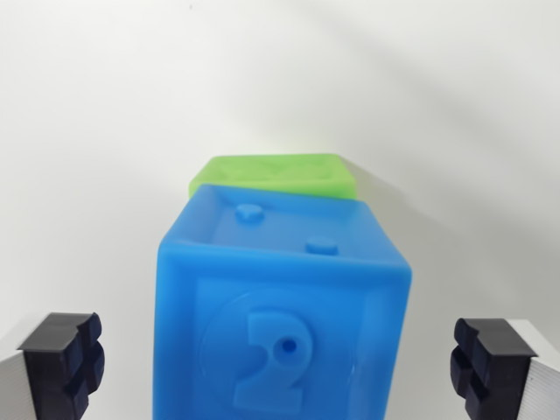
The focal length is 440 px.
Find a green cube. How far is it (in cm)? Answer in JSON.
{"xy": [321, 175], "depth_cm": 15.3}
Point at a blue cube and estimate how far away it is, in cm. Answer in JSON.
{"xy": [283, 288], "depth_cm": 9.5}
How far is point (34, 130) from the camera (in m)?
0.184
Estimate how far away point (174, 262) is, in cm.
9.0
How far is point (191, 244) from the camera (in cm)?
9.2
